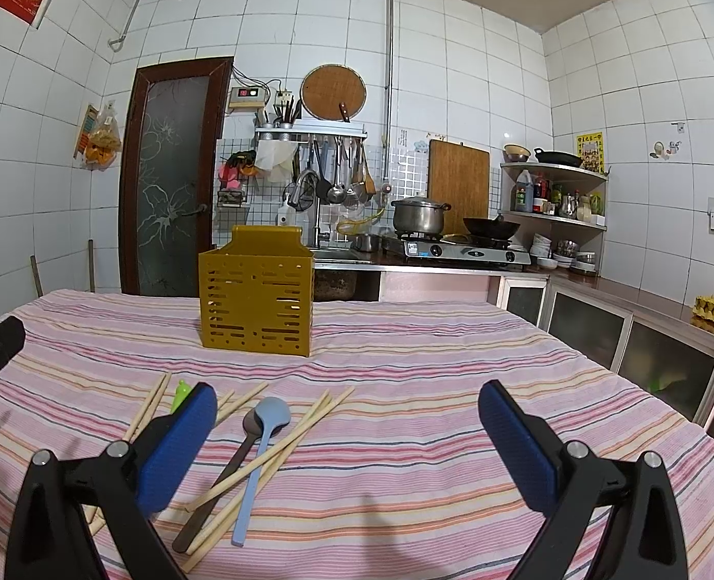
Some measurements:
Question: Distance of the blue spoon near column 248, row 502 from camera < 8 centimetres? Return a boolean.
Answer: False

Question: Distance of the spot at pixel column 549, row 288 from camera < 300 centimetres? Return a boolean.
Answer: True

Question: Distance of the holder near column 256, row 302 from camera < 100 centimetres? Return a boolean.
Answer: True

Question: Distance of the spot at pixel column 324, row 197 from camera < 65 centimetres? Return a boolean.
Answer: False

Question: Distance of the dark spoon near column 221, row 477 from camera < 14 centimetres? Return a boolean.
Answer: False

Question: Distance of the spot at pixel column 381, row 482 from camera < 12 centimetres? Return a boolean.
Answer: False

